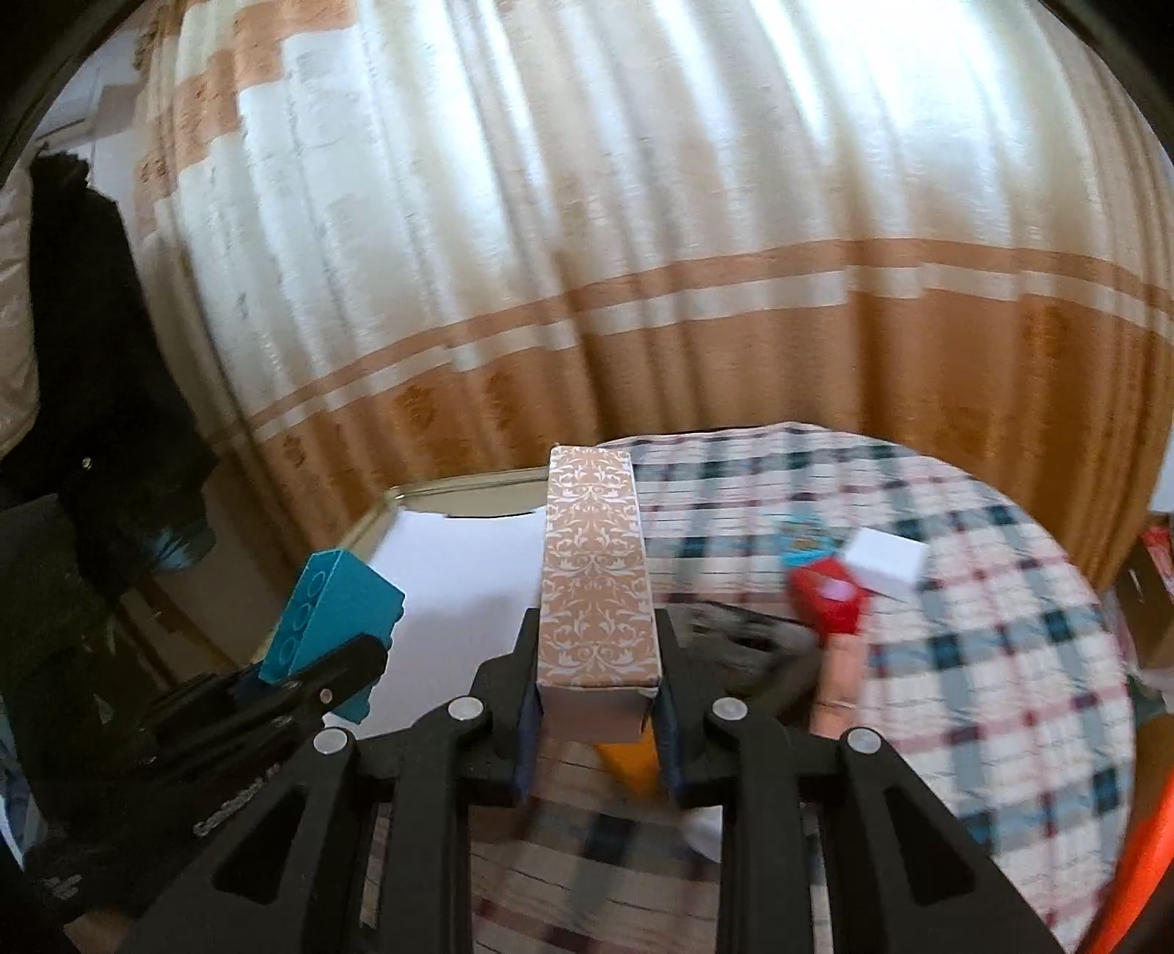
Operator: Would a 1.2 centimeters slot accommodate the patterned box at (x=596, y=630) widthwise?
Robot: No.
